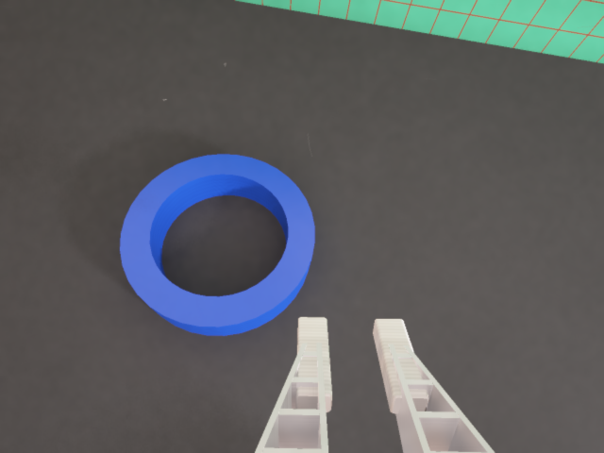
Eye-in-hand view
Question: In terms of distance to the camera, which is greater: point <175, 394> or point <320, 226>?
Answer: point <320, 226>

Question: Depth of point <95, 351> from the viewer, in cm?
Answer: 18.9 cm

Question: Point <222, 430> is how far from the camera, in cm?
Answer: 17.8 cm

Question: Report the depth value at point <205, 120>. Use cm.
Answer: 26.7 cm

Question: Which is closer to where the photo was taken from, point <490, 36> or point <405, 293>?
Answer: point <405, 293>

